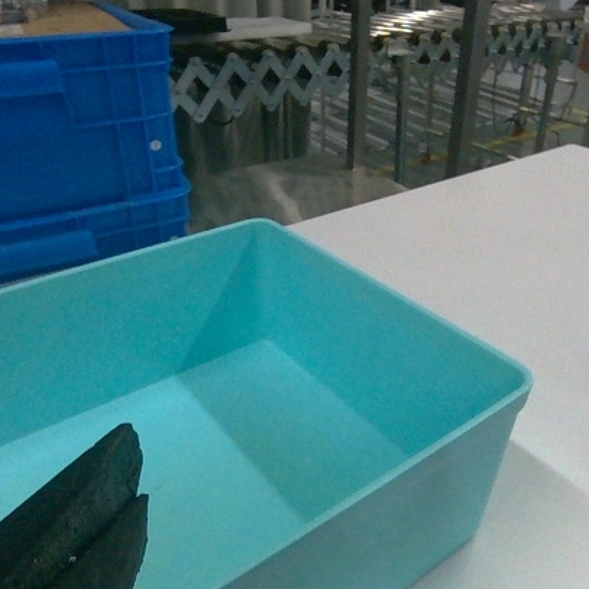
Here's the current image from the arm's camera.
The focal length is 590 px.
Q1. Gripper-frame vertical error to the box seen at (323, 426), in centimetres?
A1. Down 19 cm

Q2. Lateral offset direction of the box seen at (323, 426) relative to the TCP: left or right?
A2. Left

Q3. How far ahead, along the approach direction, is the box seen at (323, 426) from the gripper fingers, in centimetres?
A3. About 21 cm

